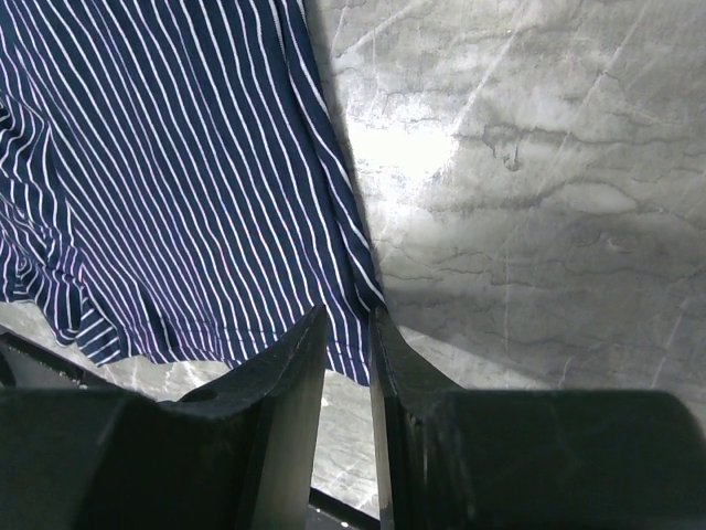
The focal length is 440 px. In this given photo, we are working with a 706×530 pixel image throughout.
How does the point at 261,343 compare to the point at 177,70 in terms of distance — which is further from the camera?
the point at 261,343

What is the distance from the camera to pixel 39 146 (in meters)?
0.190

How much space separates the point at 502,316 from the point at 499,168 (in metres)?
0.047

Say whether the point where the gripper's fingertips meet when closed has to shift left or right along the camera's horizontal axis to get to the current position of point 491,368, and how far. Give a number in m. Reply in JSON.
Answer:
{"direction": "right", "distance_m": 0.049}

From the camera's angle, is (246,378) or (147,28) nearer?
(246,378)

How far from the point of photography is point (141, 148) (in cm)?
16.9

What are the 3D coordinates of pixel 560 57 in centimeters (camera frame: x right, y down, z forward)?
(4.5, -4.6, 9.7)

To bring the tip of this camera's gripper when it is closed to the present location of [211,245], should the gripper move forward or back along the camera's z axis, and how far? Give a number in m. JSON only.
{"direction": "forward", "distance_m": 0.029}

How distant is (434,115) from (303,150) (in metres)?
0.043

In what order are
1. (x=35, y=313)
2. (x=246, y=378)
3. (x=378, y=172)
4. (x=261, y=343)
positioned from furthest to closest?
(x=35, y=313) > (x=261, y=343) > (x=378, y=172) > (x=246, y=378)

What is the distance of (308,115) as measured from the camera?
128mm

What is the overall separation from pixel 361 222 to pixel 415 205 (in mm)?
20

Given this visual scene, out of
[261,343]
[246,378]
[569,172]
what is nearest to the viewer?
[246,378]

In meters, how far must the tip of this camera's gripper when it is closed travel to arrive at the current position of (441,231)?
0.045

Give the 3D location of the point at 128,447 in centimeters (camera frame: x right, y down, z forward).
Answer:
(-2.1, 1.7, 3.8)

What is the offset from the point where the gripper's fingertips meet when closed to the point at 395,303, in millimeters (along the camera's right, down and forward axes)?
(17, -4, 2)

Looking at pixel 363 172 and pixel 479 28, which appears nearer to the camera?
pixel 479 28

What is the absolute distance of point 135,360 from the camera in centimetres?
26.3

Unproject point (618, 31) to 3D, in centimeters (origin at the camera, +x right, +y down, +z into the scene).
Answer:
(5.4, -4.9, 9.0)

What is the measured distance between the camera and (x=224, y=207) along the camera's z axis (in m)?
0.164

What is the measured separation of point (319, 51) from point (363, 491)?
0.655 feet

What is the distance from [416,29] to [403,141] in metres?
0.029

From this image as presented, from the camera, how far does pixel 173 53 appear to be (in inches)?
5.59

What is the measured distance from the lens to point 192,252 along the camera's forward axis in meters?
0.185

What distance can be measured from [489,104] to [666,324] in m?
0.074

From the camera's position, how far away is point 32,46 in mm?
168

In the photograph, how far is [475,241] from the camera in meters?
0.127
